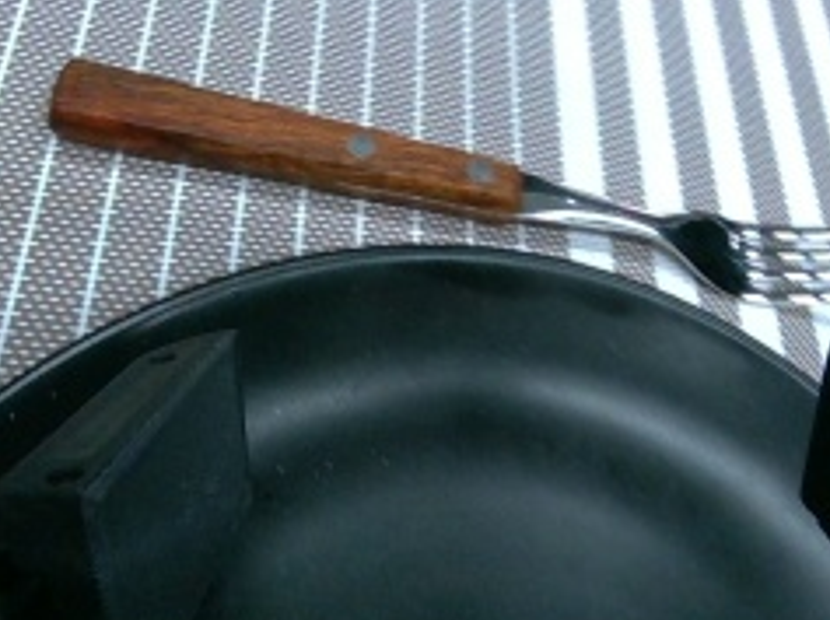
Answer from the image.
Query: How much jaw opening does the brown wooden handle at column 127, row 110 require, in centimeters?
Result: 1.6 centimeters.
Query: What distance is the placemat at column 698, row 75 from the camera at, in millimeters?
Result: 220 millimeters.
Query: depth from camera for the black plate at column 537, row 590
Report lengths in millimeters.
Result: 138 millimeters.
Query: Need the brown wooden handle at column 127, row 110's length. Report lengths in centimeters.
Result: 9.7 centimeters.
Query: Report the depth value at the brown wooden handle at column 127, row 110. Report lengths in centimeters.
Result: 15.1 centimeters.
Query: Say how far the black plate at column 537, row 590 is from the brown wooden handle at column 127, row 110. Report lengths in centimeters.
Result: 12.3 centimeters.
